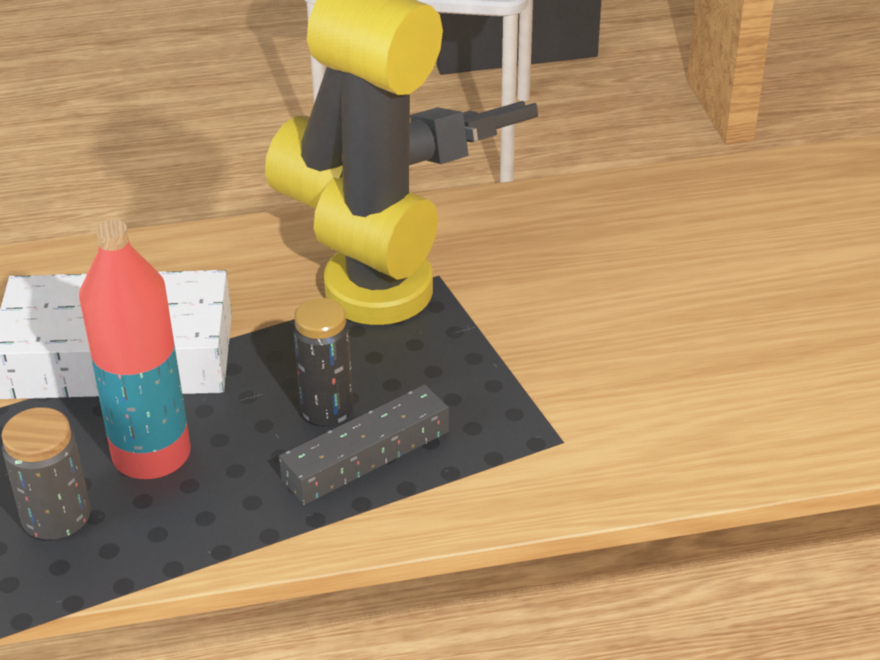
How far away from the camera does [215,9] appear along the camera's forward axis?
3.923 m

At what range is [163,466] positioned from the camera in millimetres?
1754

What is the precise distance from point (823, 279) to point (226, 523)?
2.679 ft

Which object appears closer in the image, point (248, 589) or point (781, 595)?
point (248, 589)

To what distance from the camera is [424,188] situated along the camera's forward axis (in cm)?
334.8

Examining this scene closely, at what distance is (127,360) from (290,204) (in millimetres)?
1688

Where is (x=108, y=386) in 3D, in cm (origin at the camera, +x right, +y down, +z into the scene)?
(-34.7, 5.9, 167.7)

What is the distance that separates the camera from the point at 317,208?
1.911 meters

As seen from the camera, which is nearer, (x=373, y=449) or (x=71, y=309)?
(x=373, y=449)

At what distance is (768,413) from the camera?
183.1 cm

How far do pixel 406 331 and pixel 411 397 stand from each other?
0.164 meters

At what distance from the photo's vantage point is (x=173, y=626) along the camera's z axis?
248.0 cm

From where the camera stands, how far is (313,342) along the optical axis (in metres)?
1.734

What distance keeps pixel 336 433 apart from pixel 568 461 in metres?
0.258

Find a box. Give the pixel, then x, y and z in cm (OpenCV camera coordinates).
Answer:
(364, 444), at (-8.3, 12.4, 174.2)

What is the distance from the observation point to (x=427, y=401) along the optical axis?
5.879 ft

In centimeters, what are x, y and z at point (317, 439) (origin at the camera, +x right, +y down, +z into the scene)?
(-13.4, 12.0, 174.8)

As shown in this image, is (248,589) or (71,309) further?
(71,309)
